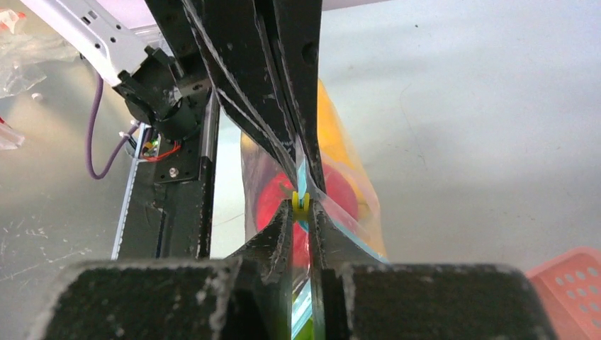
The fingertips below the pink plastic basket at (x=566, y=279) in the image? no
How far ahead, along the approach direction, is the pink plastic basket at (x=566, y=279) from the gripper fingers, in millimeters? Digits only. 30
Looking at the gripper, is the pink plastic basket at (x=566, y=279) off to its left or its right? right
